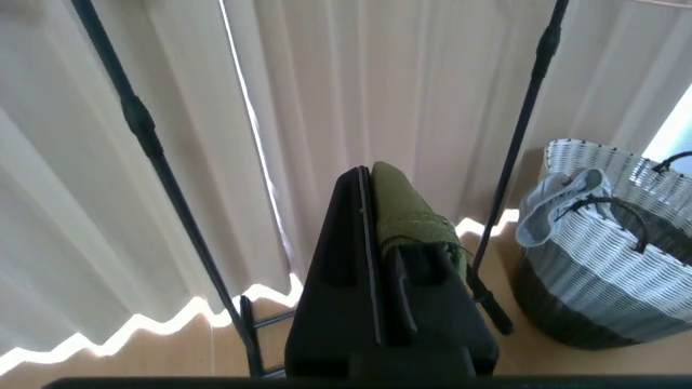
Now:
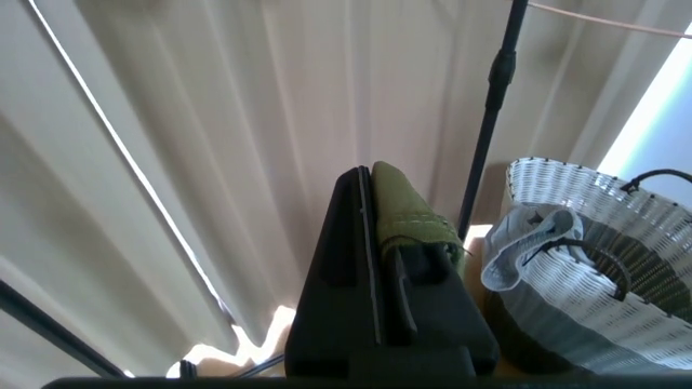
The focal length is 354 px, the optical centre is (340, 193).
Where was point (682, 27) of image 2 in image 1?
out of view
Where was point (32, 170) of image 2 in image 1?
[174, 100]
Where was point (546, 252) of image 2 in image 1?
[576, 211]
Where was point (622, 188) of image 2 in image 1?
[653, 169]
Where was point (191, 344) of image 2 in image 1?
[251, 282]
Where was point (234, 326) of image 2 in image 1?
[290, 273]
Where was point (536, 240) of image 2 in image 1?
[568, 196]
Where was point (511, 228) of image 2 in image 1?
[546, 190]
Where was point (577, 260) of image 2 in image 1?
[604, 217]
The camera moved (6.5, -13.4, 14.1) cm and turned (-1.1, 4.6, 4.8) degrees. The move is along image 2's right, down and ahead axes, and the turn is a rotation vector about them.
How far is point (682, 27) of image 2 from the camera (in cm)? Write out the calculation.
Match in image 1: out of view, so can't triangulate
Depth ≈ 89.0 cm
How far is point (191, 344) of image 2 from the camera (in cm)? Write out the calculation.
Match in image 1: (251, 282)
Lens distortion: small
Corrected for the turn = (251, 282) rotated by (1.1, -4.6, -4.8) degrees = (228, 285)
Parallax in y = 285 − 344 = -59 px
Pixels from centre = 285 − 193 = 92 px
Depth = (focal length × move down − pixels from centre × move ahead) ÷ parallax = (354 × (-13.4) − 92 × 14.1) ÷ (-59) = (-4743.6 − 1297.2) ÷ (-59) = -6040.8 ÷ (-59) = 102.4 cm
